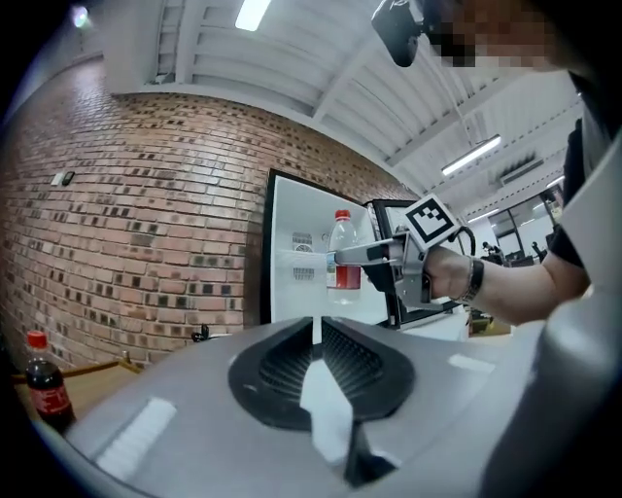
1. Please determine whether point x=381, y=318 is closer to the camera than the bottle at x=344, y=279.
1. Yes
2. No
2
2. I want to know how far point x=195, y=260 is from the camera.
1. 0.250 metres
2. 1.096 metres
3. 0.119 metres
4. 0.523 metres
4
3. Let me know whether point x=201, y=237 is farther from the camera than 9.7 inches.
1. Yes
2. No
1
